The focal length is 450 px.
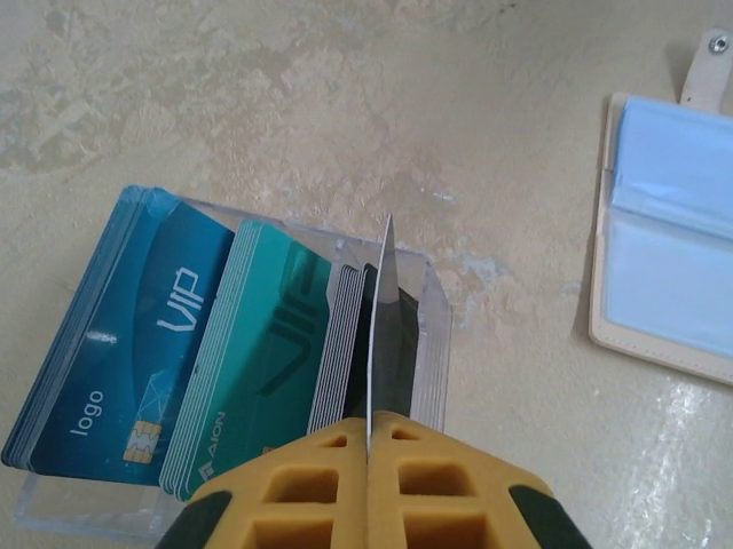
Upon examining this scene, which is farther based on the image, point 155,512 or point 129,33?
point 129,33

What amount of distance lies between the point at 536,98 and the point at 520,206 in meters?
0.079

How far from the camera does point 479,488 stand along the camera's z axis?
0.206 ft

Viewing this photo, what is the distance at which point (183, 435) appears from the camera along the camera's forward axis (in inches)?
4.87

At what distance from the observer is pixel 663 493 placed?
176mm

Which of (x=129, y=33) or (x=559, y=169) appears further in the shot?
(x=129, y=33)

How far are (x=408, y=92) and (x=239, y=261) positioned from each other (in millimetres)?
169

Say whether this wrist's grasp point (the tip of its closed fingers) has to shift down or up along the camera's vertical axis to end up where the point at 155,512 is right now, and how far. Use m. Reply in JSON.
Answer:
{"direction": "down", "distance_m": 0.058}

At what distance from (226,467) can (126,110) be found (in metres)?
0.215

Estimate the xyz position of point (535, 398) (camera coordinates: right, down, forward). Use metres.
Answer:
(0.074, 0.054, 0.190)

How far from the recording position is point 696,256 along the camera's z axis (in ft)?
0.708

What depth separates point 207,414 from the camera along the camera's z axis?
0.127 m

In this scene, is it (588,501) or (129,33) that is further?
(129,33)

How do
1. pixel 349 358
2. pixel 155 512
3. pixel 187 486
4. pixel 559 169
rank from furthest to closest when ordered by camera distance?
pixel 559 169, pixel 155 512, pixel 349 358, pixel 187 486

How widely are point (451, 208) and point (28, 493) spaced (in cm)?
21.8

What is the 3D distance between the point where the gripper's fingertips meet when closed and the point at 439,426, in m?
0.099

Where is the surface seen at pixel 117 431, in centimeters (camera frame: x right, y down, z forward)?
(-6.8, 4.4, 12.2)

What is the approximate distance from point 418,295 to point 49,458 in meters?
0.147

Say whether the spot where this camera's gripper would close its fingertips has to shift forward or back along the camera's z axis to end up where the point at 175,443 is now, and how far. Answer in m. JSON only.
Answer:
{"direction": "forward", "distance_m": 0.029}

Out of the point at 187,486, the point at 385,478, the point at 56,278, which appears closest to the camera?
the point at 385,478

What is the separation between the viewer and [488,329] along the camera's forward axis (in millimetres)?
202

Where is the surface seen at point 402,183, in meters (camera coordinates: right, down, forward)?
(0.021, -0.046, 0.235)

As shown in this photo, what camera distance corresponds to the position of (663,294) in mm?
206

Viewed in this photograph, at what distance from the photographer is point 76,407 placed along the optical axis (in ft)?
0.385

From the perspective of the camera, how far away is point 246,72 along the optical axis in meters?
0.266

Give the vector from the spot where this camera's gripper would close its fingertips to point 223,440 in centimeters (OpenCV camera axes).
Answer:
(-4.1, 1.5, 3.4)

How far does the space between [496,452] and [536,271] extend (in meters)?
0.086
